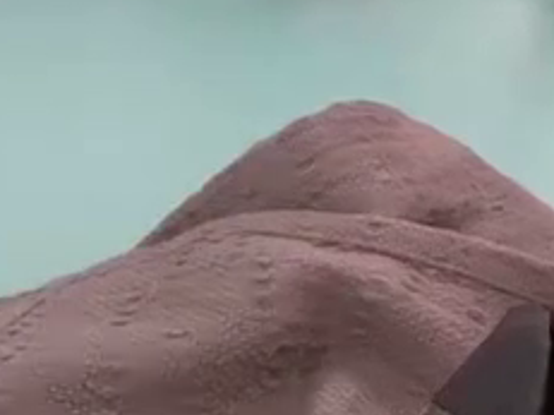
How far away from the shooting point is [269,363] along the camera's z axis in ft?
0.631

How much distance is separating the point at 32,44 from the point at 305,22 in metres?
0.180

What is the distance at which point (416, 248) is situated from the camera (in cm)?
18.1

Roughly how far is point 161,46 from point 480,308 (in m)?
0.376

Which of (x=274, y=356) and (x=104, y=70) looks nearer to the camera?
(x=274, y=356)

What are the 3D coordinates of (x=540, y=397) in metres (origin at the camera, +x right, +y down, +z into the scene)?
(0.026, 0.019, 0.073)

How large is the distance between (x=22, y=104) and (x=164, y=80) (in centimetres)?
7.7

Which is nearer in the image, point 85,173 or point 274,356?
point 274,356

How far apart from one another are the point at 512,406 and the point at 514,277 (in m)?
0.103

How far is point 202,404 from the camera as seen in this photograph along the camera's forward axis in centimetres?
19.8

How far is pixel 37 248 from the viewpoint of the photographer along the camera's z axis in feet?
1.084

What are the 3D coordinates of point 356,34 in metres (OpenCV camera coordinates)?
(0.058, -0.124, 0.563)

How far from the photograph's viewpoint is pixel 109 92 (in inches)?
17.60

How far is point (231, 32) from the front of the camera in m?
0.538

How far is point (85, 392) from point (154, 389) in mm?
17

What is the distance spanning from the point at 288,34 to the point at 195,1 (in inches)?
2.92

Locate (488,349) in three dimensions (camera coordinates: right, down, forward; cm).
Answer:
(2.4, 1.6, 8.6)

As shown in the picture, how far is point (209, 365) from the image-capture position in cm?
19.7

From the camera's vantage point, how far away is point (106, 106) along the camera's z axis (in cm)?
43.4

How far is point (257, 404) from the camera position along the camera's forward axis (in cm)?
19.4
